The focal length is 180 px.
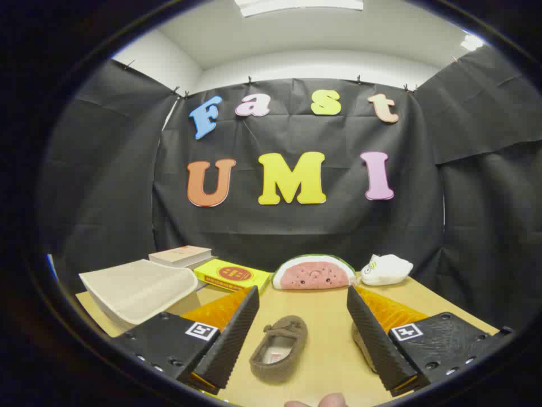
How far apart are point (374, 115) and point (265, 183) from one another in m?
0.836

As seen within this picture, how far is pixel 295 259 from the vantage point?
61.5cm

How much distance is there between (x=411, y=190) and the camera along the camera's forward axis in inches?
31.18

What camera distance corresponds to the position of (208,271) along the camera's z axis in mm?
620

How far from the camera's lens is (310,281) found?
0.570m

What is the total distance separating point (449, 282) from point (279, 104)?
1633 millimetres

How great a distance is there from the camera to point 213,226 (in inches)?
40.11

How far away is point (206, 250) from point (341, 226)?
69.3cm

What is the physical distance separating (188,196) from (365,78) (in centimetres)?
154.0

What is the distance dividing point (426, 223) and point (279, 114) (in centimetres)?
115.2

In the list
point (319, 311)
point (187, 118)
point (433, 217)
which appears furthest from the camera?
point (187, 118)

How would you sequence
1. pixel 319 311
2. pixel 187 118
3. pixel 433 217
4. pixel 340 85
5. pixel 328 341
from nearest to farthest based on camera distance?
1. pixel 328 341
2. pixel 319 311
3. pixel 433 217
4. pixel 340 85
5. pixel 187 118

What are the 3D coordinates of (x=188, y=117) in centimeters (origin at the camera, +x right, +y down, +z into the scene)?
(-68.6, -73.9, 114.8)

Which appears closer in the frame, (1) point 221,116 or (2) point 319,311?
(2) point 319,311

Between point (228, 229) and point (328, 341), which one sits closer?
point (328, 341)

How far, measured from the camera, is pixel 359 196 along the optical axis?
86.7 cm

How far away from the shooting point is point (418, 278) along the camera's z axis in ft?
2.319

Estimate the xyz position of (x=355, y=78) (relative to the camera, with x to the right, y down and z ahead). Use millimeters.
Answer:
(537, -1072, 909)

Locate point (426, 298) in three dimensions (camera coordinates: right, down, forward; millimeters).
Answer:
(469, 359, 333)

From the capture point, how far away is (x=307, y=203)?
3.049 feet

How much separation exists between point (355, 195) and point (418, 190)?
38.9cm

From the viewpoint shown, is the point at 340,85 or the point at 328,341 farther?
the point at 340,85

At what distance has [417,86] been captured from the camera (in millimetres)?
730
